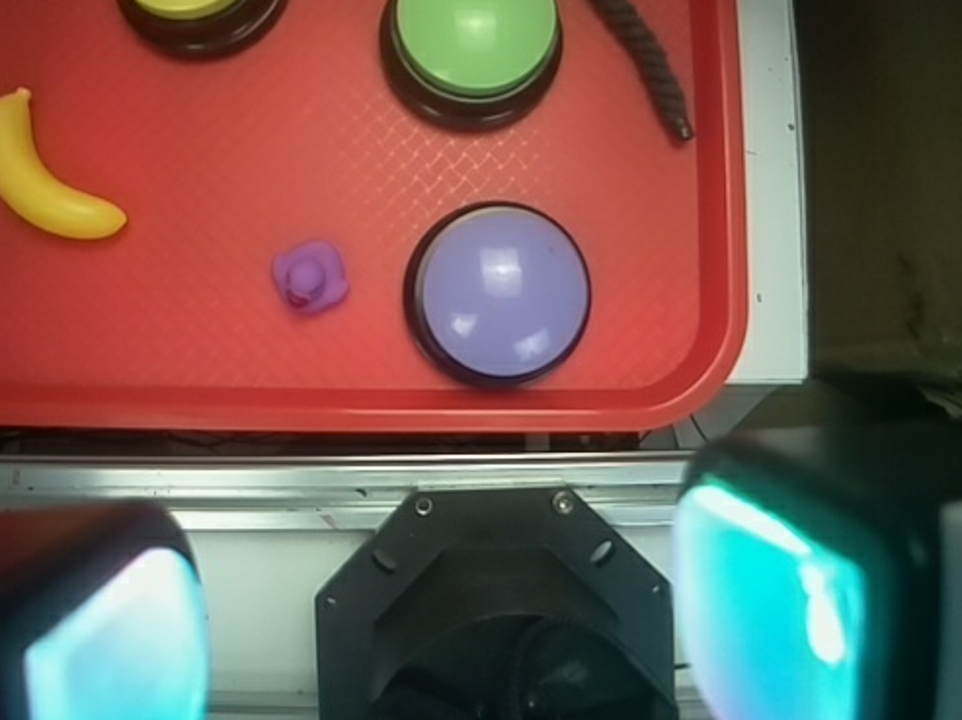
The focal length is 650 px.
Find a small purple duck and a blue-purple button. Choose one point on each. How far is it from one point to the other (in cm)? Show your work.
Small purple duck: at (311, 276), depth ≈ 28.9 cm
Blue-purple button: at (500, 293), depth ≈ 27.5 cm
Difference across the image ≈ 8.4 cm
Depth difference = 28.9 - 27.5 = 1.4 cm
Distance = √(difference across the image² + depth difference²) = √(8.4² + 1.4²) = 8.5 cm
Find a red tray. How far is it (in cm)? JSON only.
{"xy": [239, 361], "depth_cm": 29.9}
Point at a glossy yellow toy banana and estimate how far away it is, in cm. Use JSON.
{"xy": [43, 172], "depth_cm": 29.3}
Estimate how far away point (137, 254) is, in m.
0.302
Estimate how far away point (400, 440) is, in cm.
30.4
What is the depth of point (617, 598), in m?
0.276
